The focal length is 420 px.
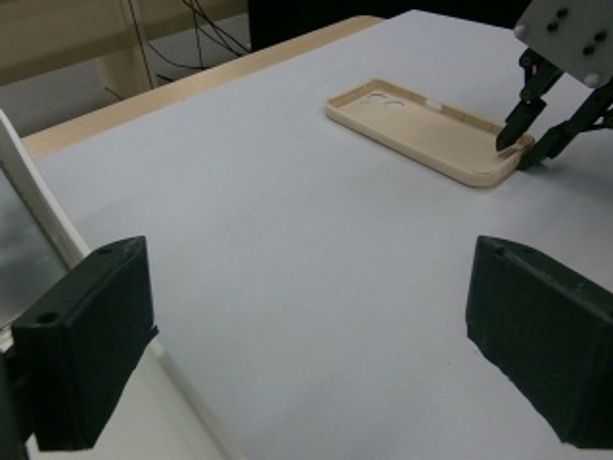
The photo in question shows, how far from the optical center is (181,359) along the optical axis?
0.679 feet

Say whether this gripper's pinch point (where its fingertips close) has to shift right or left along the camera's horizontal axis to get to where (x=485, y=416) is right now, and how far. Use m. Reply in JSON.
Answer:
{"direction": "right", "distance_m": 0.078}

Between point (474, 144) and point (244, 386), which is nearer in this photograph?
point (244, 386)

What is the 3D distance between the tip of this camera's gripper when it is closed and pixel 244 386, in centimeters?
11.2

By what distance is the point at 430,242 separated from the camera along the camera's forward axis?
0.887 ft

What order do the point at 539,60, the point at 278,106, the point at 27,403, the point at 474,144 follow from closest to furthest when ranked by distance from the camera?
the point at 27,403
the point at 539,60
the point at 474,144
the point at 278,106

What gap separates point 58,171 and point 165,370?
0.224 metres

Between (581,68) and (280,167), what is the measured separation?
201 millimetres

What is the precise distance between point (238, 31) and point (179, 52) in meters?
0.398

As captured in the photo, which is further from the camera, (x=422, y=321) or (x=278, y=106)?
(x=278, y=106)

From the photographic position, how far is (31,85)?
2.128 m

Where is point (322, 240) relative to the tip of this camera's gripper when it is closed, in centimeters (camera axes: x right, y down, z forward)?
(0.9, -0.1, 15.8)

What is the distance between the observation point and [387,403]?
0.193m

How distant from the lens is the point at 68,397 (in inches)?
2.48

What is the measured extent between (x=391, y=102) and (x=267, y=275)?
9.68 inches

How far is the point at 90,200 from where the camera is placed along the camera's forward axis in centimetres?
30.4

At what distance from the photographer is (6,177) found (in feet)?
0.712

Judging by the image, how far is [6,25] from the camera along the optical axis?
4.166ft

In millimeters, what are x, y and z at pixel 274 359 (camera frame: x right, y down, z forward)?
(-16, 65, 208)

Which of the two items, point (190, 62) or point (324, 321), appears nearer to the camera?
point (324, 321)

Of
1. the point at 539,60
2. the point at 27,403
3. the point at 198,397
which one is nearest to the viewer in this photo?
the point at 27,403

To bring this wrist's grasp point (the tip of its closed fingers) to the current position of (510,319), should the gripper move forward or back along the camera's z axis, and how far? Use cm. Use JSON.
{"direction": "back", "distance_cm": 2.5}

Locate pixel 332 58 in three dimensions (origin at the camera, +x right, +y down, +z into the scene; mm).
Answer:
(30, -205, 500)

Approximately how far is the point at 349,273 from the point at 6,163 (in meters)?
0.202

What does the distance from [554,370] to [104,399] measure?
81mm

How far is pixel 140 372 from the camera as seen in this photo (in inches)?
7.91

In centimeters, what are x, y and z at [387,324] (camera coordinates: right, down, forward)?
(4.3, 5.0, 22.4)
